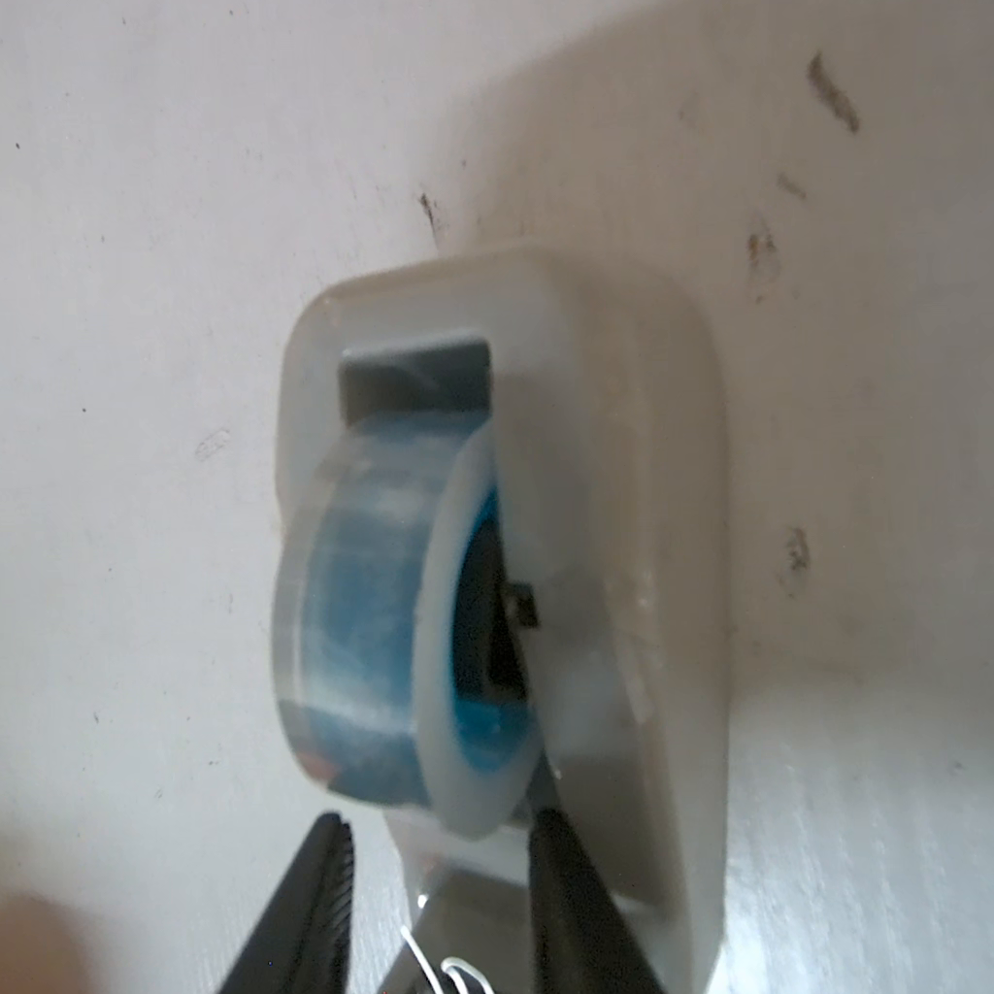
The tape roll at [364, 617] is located 5 cm from the end effector's fingertips.
